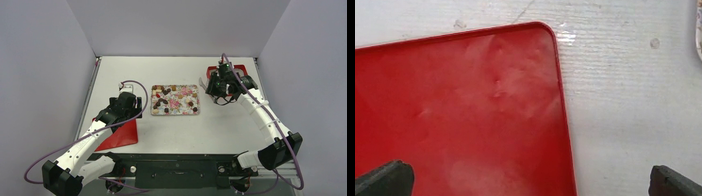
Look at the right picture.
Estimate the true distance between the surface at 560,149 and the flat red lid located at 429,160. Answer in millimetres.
97 mm.

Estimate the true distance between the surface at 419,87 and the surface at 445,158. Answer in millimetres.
55 mm.

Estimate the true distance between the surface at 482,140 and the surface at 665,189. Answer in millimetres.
186 mm.

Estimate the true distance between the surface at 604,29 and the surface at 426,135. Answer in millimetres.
149 mm.

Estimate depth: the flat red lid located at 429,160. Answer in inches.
11.8 in.

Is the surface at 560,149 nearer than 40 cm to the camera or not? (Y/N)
Y.

